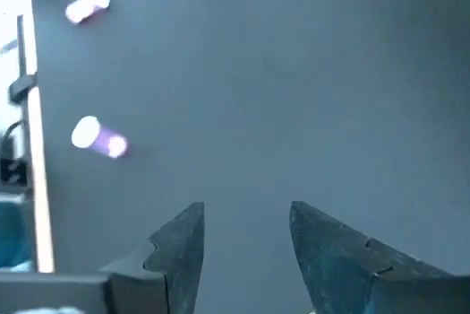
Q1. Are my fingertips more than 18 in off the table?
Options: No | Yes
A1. No

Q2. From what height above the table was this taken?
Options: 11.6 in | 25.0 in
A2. 11.6 in

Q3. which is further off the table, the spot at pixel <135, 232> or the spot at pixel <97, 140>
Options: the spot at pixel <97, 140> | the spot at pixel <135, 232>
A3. the spot at pixel <97, 140>

